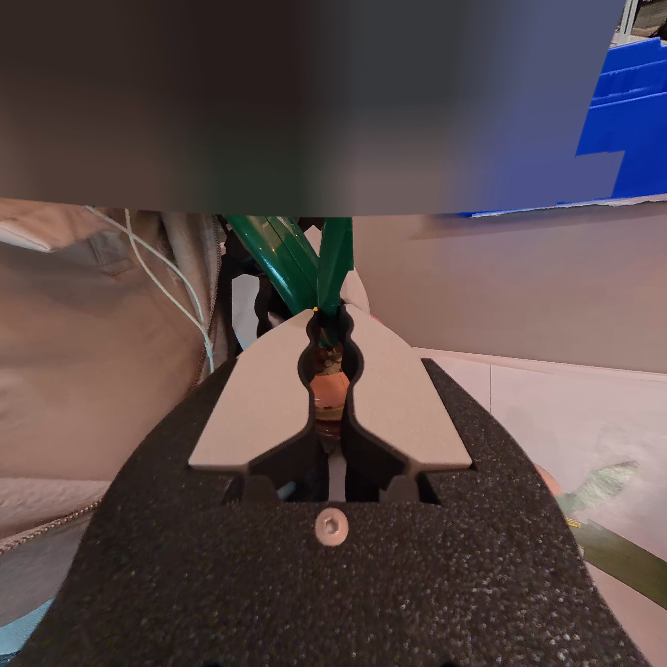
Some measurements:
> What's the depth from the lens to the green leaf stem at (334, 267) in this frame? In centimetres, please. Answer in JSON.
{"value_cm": 11.2}
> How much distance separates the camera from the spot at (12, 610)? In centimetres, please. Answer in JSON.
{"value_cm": 17.4}
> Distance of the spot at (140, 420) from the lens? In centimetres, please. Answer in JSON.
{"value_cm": 21.7}
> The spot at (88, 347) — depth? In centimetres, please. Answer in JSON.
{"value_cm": 19.1}
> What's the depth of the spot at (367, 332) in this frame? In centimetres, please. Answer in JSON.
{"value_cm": 10.7}
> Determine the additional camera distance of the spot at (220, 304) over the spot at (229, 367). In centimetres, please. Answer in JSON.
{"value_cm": 19.0}
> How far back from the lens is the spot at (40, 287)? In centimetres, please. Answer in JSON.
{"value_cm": 16.3}
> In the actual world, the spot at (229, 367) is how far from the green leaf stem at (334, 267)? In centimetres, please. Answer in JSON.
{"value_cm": 5.5}
